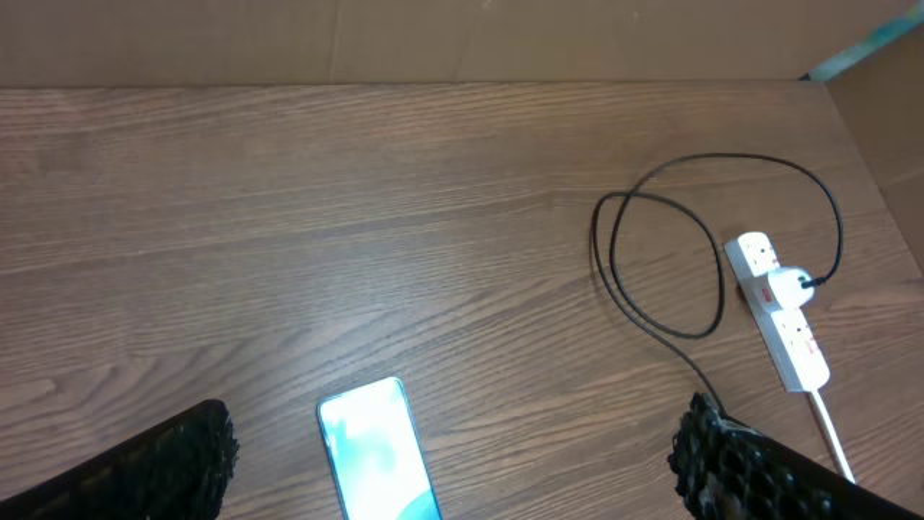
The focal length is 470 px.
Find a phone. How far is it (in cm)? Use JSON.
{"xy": [364, 416], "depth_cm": 40.9}
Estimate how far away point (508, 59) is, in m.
0.56
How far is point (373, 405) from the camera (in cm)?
41.4
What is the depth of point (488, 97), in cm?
57.8
